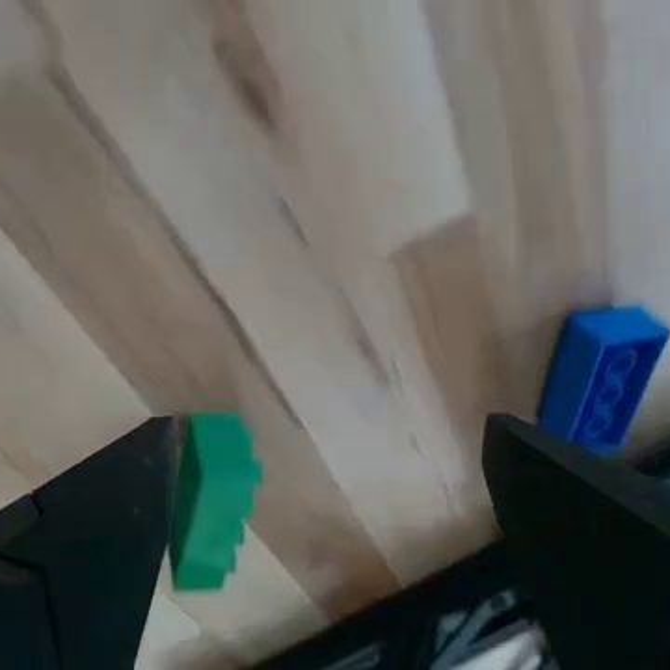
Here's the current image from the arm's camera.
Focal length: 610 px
If a visual-servo error is the blue block at pixel (613,337)'s pixel position minus the green block at pixel (220,473)'s, does the x part of that error point left or right? Answer: right
If something is placed just left of the green block at pixel (220,473) in the picture, is it on the side of the green block at pixel (220,473) that faces the blue block at pixel (613,337)? Answer: no
